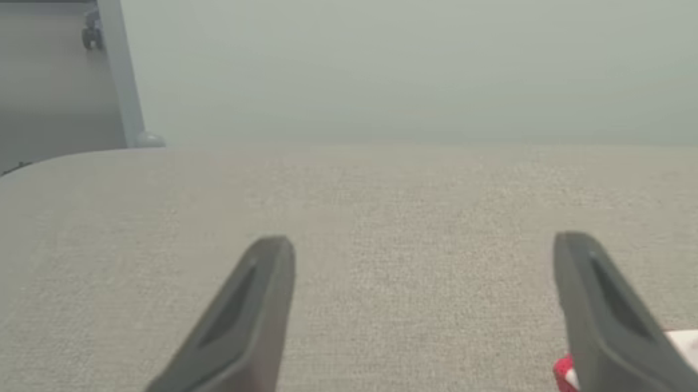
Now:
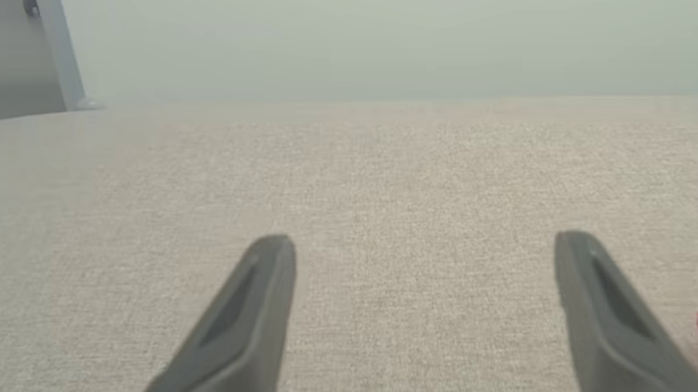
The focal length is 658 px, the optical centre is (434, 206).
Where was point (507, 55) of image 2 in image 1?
[544, 101]
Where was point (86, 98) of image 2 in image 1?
[145, 133]
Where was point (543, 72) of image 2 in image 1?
[579, 118]
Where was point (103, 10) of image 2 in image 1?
[166, 51]
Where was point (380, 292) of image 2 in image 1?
[422, 328]
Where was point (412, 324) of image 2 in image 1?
[450, 359]
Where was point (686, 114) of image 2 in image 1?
out of view
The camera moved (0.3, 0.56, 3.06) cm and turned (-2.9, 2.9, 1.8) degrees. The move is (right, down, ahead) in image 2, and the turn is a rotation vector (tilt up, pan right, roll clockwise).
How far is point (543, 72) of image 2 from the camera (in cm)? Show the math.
Same point in image 1: (579, 118)
Lens distortion: small
Without the rotation = (579, 118) rotated by (2.9, -2.9, -1.8) degrees = (542, 81)
Shift in y = 81 - 72 = 9 px, too small to triangulate
Depth ≈ 83.5 cm
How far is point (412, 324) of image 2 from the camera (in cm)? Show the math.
Same point in image 1: (450, 359)
Lens distortion: small
Without the rotation = (450, 359) rotated by (2.9, -2.9, -1.8) degrees = (421, 324)
Shift in x = 421 - 412 = 9 px, too small to triangulate
Depth ≈ 27.2 cm
